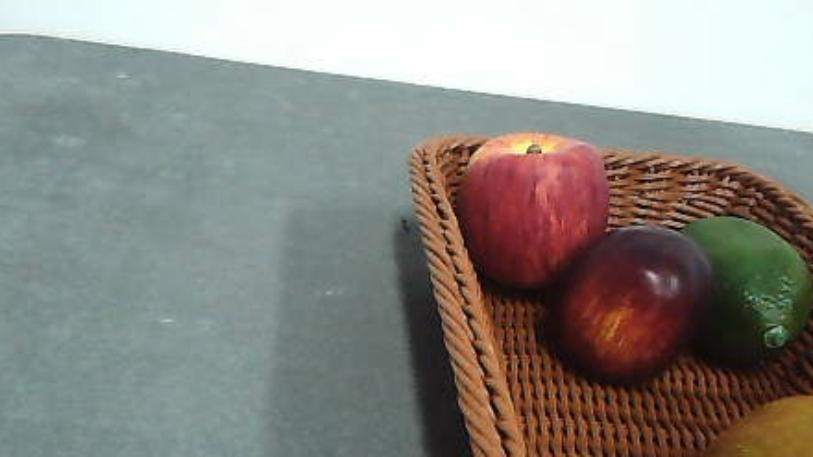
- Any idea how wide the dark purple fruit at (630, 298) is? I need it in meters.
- Maybe 0.070 meters.
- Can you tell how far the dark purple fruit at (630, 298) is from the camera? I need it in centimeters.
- That's 32.8 centimeters.
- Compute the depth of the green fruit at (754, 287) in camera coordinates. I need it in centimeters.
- Around 35.0 centimeters.
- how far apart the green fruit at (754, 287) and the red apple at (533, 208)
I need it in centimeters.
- The distance is about 9.7 centimeters.
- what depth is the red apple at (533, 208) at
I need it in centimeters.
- I'd estimate 37.0 centimeters.
